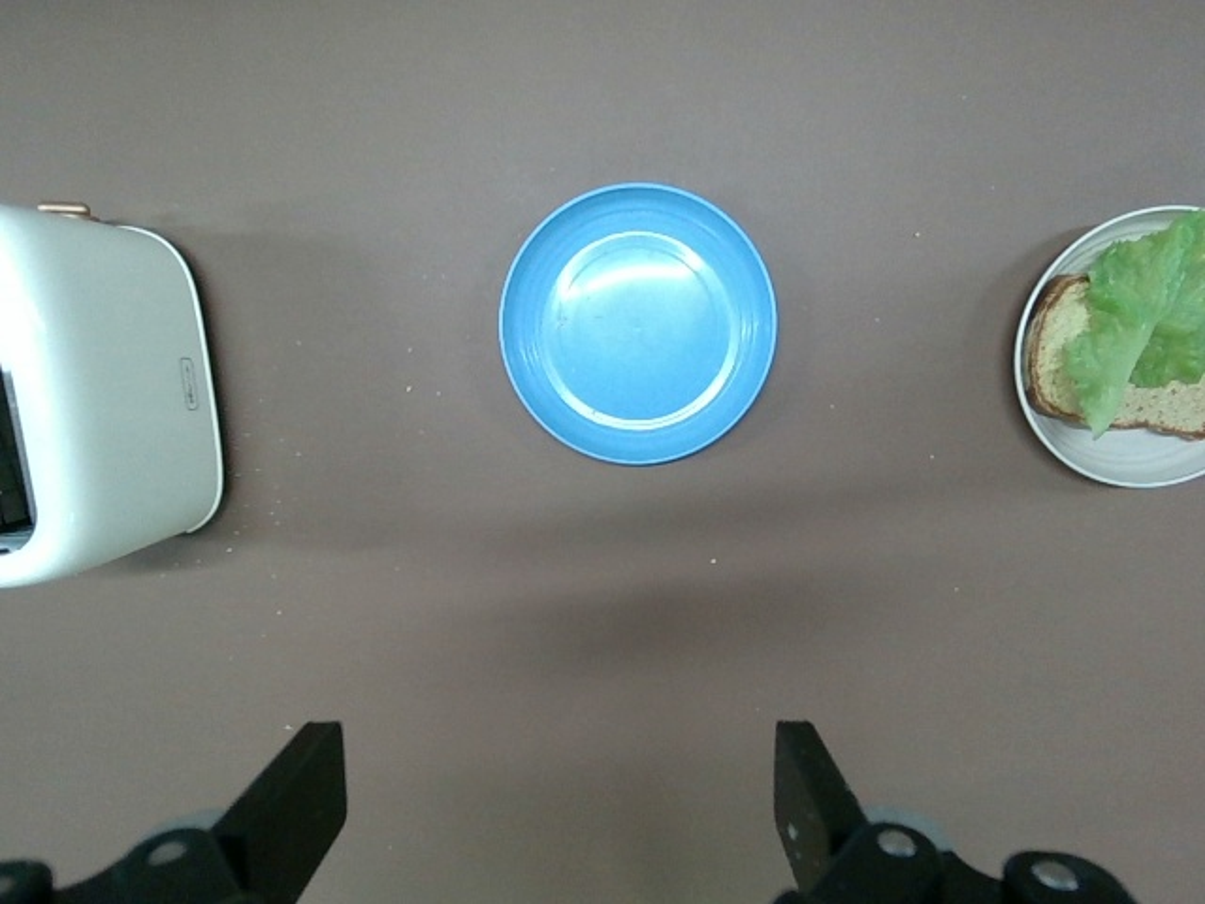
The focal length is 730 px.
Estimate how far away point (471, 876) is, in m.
0.627
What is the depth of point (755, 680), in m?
0.590
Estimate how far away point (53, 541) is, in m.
0.417
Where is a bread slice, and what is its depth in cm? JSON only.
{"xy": [1170, 409], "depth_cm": 52.9}
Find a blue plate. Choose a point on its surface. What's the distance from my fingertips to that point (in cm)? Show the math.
Where the fingertips would meet: at (562, 735), depth ≈ 16.4 cm
Blue plate: at (637, 321), depth ≈ 54.0 cm
Ahead = object depth − fingertip depth = 54.0 − 16.4 = 37.6 cm
Right of the fingertips ≈ 3.2 cm
Down from the fingertips ≈ -16.5 cm
Straight-line distance = √(ahead² + right² + down²) = √(37.6² + 3.2² + (-16.5)²) = 41.2 cm
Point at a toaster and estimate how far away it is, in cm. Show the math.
Location: (110, 441)
Edges: (112, 225), (112, 558)
Size in the image = 558 − 225 = 333 px
Real size ≈ 21.8 cm
Distance = focal length × real size / size in the image = 730 × 21.8 / 333 = 47.8 cm
